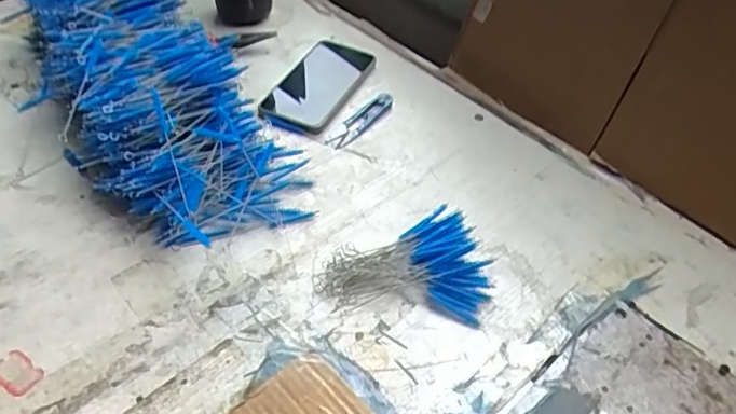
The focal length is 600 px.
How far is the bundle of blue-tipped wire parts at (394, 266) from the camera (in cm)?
49.5
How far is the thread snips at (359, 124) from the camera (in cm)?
65.1
